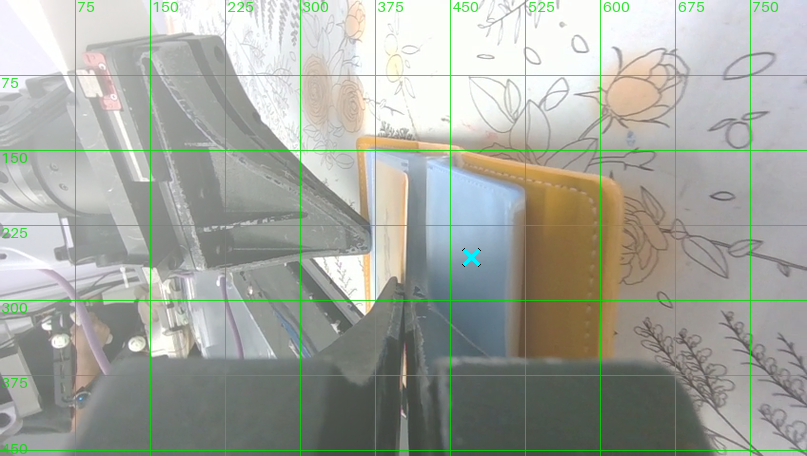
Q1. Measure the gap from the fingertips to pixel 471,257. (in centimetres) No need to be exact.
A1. 4

